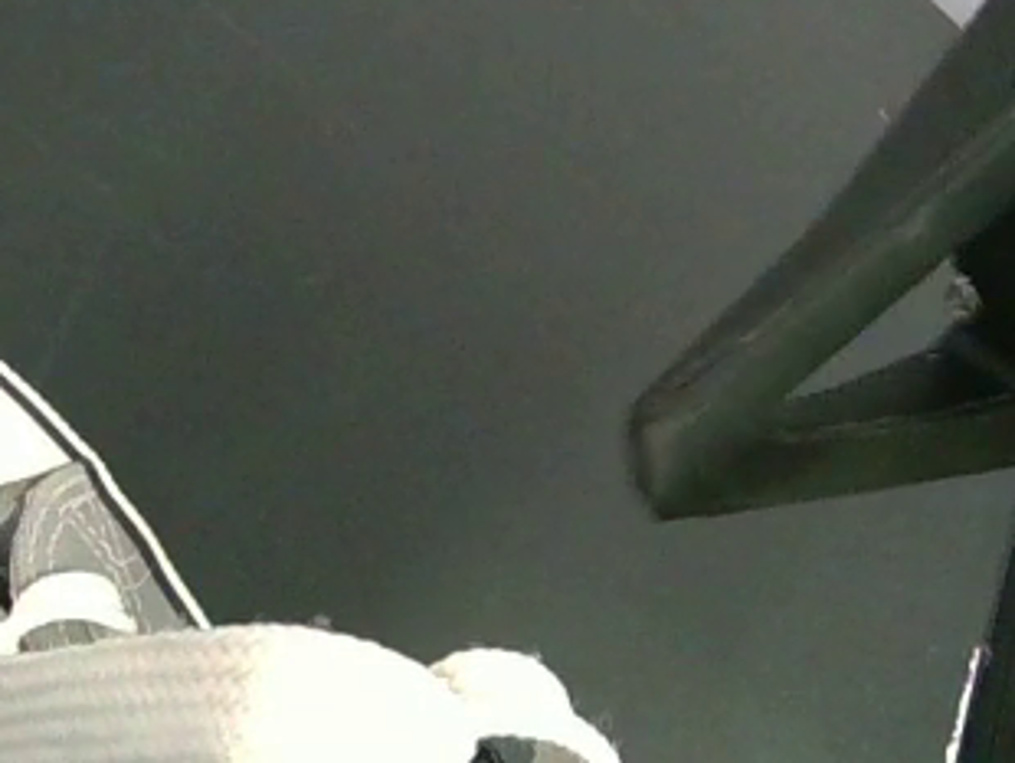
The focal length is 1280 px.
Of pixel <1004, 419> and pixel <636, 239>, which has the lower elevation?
It's pixel <636, 239>.
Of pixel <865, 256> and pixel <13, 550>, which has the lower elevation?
It's pixel <13, 550>.
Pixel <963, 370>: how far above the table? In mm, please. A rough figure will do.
It's 118 millimeters up.
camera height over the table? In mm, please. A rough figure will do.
The camera is at 206 millimeters.
